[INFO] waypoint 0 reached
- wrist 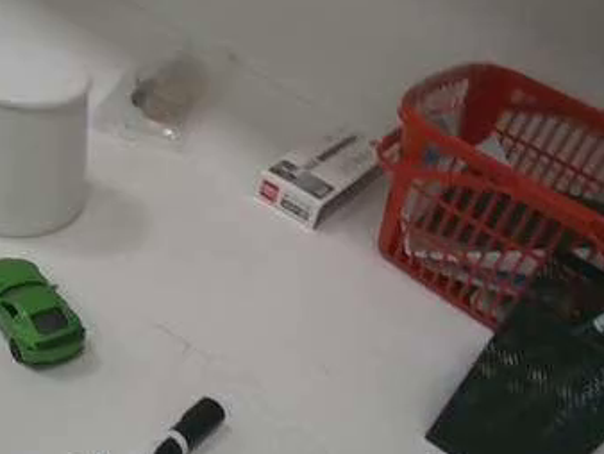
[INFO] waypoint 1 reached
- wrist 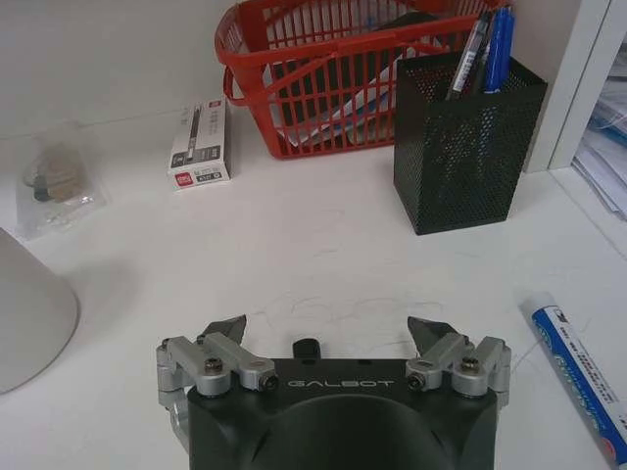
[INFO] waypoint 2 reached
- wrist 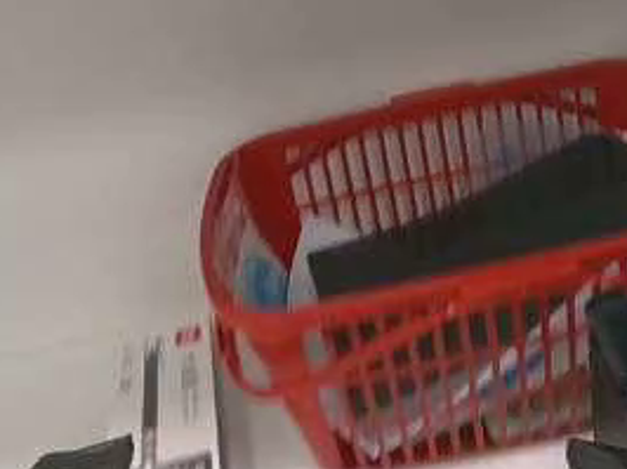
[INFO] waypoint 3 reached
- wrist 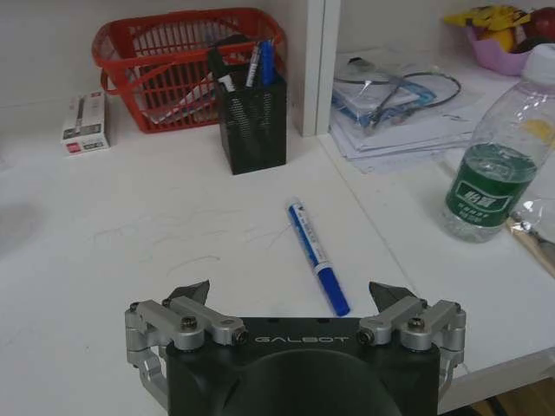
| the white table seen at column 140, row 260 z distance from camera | 33.8 centimeters |
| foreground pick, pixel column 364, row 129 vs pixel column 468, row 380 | pixel column 468, row 380 |
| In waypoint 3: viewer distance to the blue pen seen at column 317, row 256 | 32.1 centimeters |
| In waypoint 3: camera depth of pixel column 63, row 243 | 35.6 centimeters |
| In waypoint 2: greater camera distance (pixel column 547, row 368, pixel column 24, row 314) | pixel column 24, row 314 |
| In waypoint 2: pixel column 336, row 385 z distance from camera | 39.3 centimeters |
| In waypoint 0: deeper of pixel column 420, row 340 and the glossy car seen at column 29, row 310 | pixel column 420, row 340 |
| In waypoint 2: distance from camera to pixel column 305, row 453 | 46.0 centimeters |
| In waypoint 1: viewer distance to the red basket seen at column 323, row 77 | 32.5 centimeters |
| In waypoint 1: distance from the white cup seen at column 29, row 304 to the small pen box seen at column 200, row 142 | 22.5 centimeters |
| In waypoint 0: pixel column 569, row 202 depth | 42.9 centimeters |
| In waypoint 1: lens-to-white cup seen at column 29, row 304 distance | 24.5 centimeters |
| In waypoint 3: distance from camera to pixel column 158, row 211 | 38.7 centimeters |
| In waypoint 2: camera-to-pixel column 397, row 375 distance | 39.0 centimeters |
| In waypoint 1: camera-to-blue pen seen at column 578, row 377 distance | 19.8 centimeters |
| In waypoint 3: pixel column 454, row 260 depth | 33.3 centimeters |
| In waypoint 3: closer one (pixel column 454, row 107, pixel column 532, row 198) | pixel column 532, row 198 |
